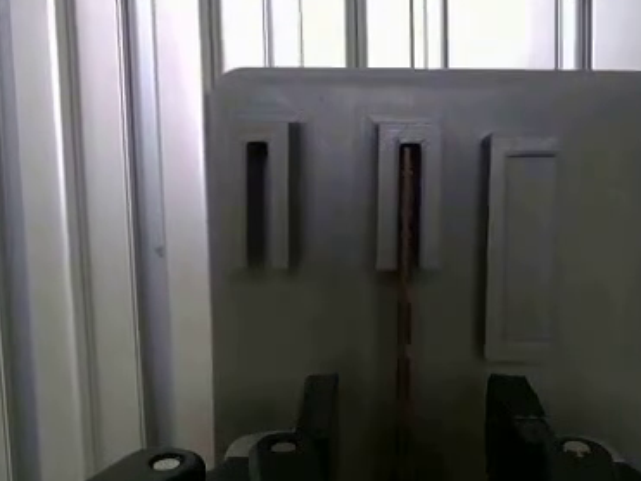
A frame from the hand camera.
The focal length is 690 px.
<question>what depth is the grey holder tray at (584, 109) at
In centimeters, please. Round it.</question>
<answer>17 centimeters</answer>
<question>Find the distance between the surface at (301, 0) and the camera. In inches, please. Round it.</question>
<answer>7 inches</answer>
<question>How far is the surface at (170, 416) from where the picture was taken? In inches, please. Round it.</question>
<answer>8 inches</answer>
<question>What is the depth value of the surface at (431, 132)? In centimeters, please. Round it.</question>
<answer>16 centimeters</answer>
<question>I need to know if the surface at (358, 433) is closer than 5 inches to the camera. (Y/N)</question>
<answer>N</answer>
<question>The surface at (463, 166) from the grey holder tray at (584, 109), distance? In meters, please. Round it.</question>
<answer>0.03 meters</answer>
